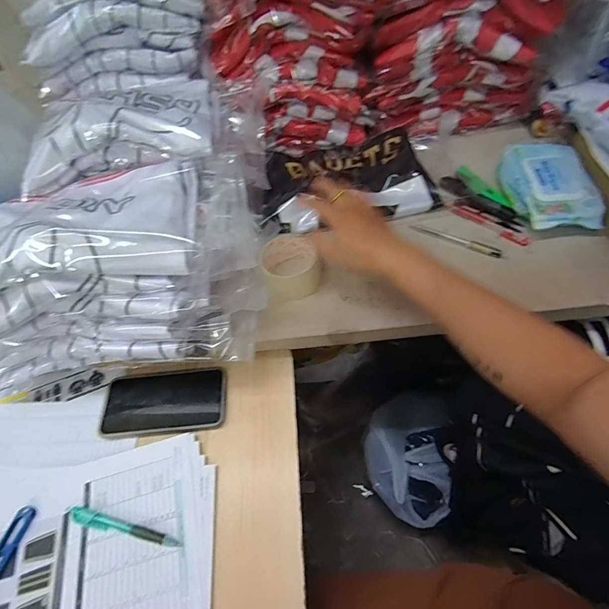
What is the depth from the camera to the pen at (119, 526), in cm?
39.0
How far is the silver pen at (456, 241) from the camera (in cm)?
48.9
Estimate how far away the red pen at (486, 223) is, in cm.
50.6
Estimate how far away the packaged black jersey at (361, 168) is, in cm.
58.4
